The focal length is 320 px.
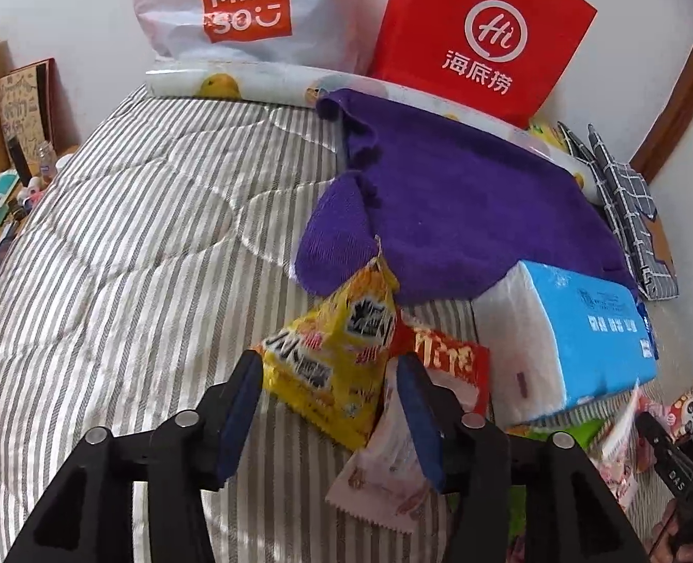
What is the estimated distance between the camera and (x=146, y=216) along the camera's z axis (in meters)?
0.177

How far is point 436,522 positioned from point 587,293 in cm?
15.9

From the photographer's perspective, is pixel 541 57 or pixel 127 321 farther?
pixel 541 57

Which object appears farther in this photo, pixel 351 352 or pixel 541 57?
pixel 541 57

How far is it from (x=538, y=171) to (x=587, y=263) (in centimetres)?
13.7

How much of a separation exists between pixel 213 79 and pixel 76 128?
0.447 m

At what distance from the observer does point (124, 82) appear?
0.362 metres

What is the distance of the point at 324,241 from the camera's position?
16.5 centimetres

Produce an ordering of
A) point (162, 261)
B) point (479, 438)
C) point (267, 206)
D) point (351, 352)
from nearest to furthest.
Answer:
point (479, 438) → point (351, 352) → point (162, 261) → point (267, 206)

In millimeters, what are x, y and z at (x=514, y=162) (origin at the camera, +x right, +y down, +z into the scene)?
(209, -145, 333)

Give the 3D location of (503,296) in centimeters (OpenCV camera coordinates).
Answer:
(9.4, 0.9, 17.5)

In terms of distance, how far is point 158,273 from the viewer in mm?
158

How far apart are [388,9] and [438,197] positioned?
29.1cm

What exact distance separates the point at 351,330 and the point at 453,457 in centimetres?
6.3

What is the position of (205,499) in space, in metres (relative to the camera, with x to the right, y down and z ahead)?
(-0.060, 0.095, 0.104)

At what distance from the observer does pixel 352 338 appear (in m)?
0.121

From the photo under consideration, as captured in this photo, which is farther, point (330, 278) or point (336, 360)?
point (330, 278)

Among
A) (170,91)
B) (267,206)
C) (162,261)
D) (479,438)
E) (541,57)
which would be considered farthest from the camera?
(541,57)

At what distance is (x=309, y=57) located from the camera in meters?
0.269

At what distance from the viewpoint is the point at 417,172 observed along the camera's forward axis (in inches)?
10.77

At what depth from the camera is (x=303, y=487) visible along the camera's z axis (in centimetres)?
12.0

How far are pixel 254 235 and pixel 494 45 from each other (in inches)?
14.01

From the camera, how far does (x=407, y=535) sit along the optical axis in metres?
0.115
